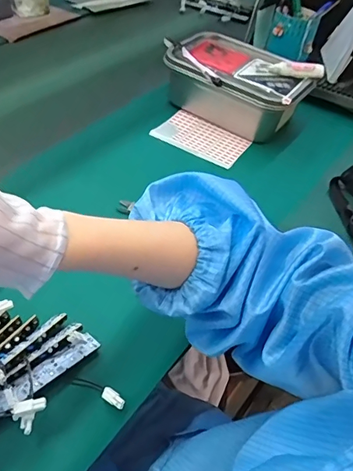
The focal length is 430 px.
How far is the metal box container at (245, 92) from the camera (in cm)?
76.0
